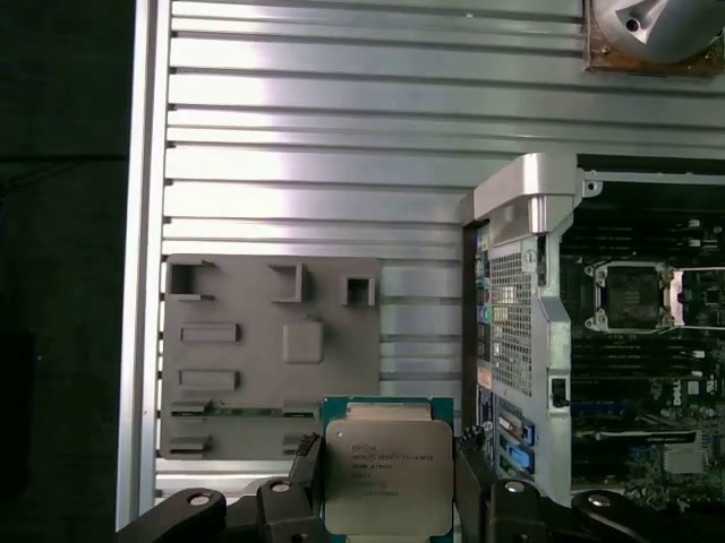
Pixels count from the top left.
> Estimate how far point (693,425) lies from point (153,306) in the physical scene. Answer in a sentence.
The 3D distance between point (153,306) and point (693,425) comes to 58 centimeters.
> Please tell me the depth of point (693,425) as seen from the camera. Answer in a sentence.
Along the camera's viewing axis, point (693,425) is 47 centimeters out.
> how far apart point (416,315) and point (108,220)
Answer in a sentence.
A straight line from point (416,315) to point (108,220) would be 113 centimeters long.
